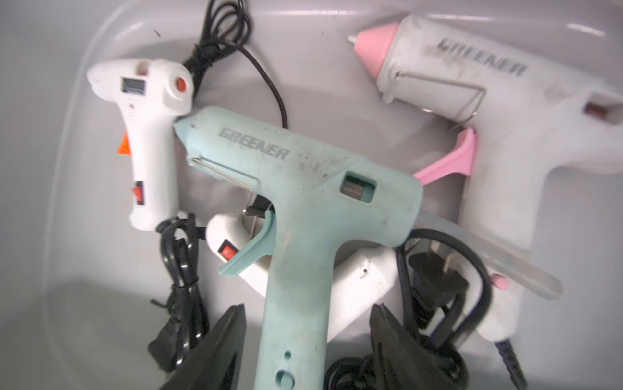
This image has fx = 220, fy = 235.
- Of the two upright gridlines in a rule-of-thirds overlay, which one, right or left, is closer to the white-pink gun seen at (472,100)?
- right
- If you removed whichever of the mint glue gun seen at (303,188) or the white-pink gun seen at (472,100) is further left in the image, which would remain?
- the white-pink gun
